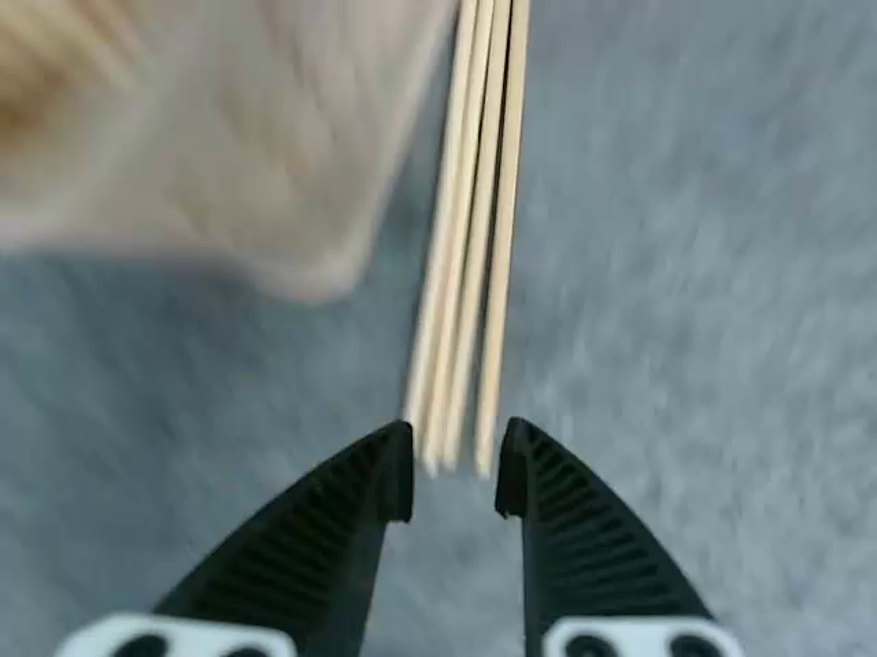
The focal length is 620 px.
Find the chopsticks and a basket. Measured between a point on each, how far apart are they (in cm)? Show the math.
Chopsticks: at (466, 247), depth ≈ 21.8 cm
Basket: at (207, 137), depth ≈ 21.7 cm
Difference in the image plane ≈ 9.8 cm
Depth difference = 21.8 − 21.7 = 0.1 cm
Straight-line distance = √(difference in the image plane² + depth difference²) = √(9.8² + 0.1²) = 9.8 cm
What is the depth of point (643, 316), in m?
0.215
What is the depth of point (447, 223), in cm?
21.6
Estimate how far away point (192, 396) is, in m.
0.215
